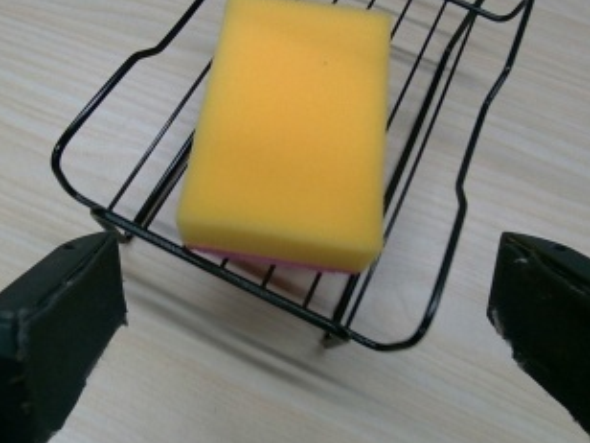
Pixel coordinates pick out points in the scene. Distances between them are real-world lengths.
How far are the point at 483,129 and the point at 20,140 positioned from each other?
0.837 feet

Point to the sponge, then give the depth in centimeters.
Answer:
(294, 127), 15.1 centimeters

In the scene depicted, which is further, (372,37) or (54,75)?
(54,75)

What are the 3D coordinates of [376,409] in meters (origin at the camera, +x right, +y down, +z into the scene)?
(0.034, 0.080, 0.179)

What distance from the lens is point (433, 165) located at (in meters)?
0.231

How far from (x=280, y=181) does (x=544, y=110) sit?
196mm

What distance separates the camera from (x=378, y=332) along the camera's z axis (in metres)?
0.192

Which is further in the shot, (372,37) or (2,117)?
(2,117)

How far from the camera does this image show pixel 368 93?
0.160m

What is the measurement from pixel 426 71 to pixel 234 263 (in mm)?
164

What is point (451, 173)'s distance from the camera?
23.0 cm

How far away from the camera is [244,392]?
0.176 m

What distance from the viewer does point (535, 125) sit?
0.249 metres

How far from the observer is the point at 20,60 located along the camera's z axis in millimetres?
229

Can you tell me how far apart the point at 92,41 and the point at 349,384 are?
0.236m

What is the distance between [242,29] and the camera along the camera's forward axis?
16.4 cm

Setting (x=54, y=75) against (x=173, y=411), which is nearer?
(x=173, y=411)

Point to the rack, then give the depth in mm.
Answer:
[474,133], 227 mm

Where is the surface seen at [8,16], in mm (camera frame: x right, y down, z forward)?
(-174, -125, 240)
